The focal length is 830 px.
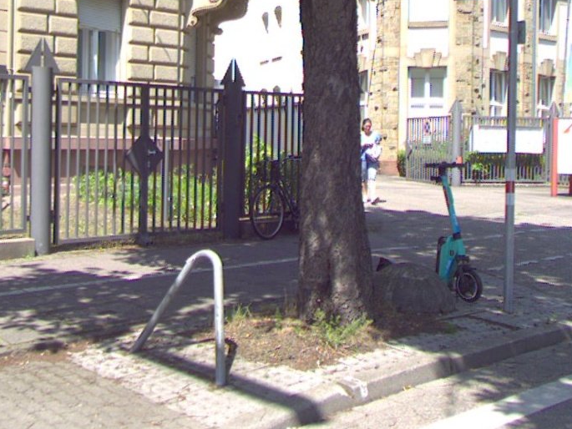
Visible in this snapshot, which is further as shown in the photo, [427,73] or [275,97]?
[275,97]

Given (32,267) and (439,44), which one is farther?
(439,44)

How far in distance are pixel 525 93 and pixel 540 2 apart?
318 cm

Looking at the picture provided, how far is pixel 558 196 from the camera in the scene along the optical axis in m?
19.1

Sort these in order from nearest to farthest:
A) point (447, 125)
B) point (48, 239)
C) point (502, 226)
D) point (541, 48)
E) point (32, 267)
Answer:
point (32, 267) → point (48, 239) → point (502, 226) → point (447, 125) → point (541, 48)

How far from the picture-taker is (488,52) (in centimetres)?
2679

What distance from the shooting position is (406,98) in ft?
87.5

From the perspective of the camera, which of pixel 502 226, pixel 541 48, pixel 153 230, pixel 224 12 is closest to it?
pixel 153 230

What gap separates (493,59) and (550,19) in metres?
4.46

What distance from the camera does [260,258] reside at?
9.57m

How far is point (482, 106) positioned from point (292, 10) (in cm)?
1164

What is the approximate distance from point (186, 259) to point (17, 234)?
1894mm

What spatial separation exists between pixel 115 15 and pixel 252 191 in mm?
6935

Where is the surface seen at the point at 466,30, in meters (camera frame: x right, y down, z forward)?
(5.47, -5.45, 25.86)

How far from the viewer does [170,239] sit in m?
10.6

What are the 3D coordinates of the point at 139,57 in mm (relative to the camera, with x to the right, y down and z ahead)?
(-3028, -3123, 16768)

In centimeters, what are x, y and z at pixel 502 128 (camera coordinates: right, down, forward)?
(563, -220, 2261)

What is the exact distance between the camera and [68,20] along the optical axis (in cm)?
1545

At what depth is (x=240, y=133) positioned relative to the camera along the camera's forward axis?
1114cm

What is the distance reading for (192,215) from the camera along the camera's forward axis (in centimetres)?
1280

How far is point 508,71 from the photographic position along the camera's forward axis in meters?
28.1

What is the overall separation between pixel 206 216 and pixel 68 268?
4853 mm
